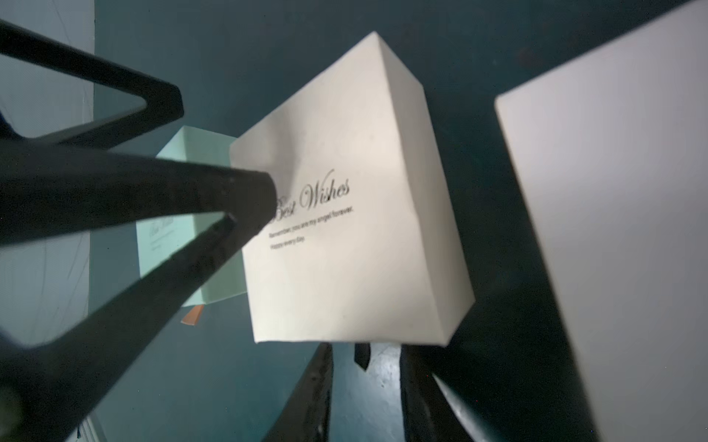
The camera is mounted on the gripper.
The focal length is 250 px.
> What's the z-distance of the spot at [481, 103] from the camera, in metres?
0.091 metres.
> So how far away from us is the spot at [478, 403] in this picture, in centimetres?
9.1 centimetres.
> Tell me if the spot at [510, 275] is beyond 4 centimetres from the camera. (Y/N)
Y.
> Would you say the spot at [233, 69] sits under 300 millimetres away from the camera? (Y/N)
Y.
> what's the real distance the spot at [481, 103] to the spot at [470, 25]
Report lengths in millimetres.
28 millimetres.
